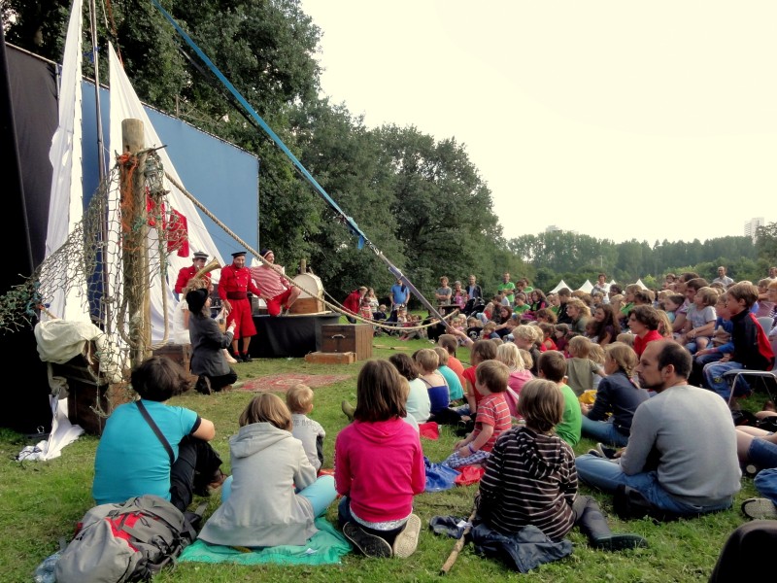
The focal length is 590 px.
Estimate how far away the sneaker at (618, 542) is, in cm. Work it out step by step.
Edges: (590, 545), (645, 539)
Real span across the view: about 29.2 cm
Span in pixels = sqrt((645 - 590)^2 + (545 - 539)^2) = 55 px
Distance from the camera = focal length * real span / span in pixels = 590 * 29.2 / 55 = 313.2 cm
